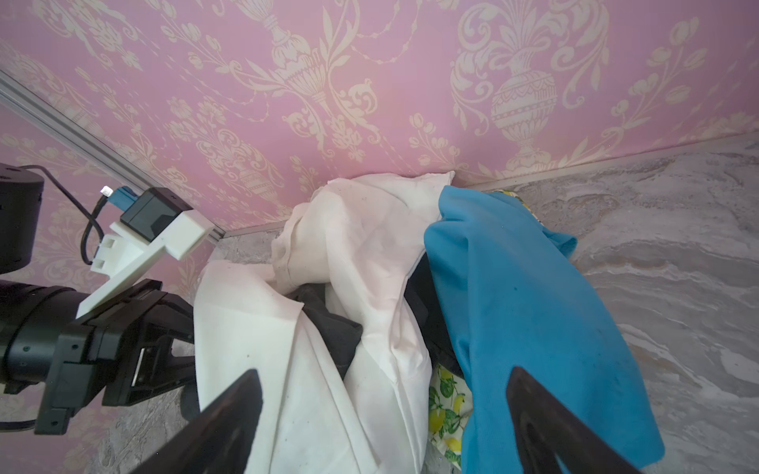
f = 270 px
Verify: TCP axis passes within 3 cm of the white cloth located at column 349, row 242.
=> No.
Is the blue cloth located at column 525, row 313 leftward or rightward of the gripper?
=> To grasp the blue cloth located at column 525, row 313, the jaws have to slide right.
What's the approach-axis offset to the white cloth located at column 349, row 242 from the fingertips in centimetres?
=> The axial distance from the jaws to the white cloth located at column 349, row 242 is 20.7 cm.
How far forward of the tool tip is the blue cloth located at column 525, row 313, along the tool axis in centimetres?
=> Along where the gripper points, the separation between its tips and the blue cloth located at column 525, row 313 is 11.1 cm.
